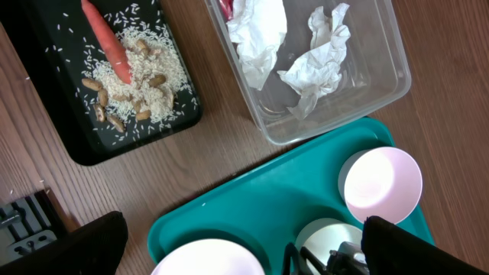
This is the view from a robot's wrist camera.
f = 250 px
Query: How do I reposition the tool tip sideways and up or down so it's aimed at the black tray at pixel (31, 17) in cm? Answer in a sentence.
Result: Relative to where the gripper currently aims, the black tray at pixel (31, 17) lies 28.6 centimetres to the left and 7.2 centimetres up.
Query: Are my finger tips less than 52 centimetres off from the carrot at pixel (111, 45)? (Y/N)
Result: Y
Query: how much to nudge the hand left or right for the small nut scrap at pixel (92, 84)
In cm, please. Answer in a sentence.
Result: Relative to the jaws, the side-to-side position of the small nut scrap at pixel (92, 84) is 21.3 centimetres to the left.
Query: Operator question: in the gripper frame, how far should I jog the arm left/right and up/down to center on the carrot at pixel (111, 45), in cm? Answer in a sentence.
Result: To center the carrot at pixel (111, 45) on the tool axis, the gripper moves 17.6 centimetres to the left and 4.0 centimetres up.
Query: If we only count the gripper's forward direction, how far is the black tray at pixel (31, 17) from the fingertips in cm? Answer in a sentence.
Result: The approach depth from the fingertips to the black tray at pixel (31, 17) is about 29.4 centimetres.
